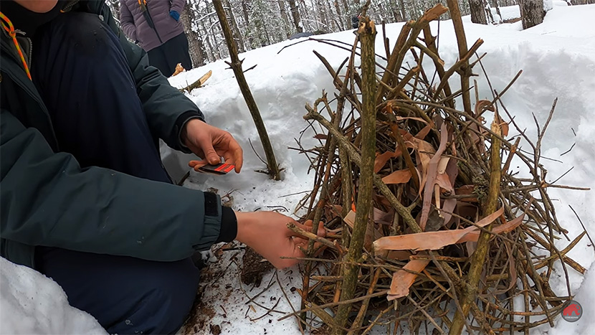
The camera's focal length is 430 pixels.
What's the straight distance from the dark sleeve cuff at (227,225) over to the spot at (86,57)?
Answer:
17.8 in
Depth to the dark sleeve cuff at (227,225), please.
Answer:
30.0 in
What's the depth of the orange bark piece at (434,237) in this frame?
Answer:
24.4 in
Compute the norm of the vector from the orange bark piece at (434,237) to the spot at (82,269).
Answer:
24.5 in
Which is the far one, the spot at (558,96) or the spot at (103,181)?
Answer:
The spot at (558,96)
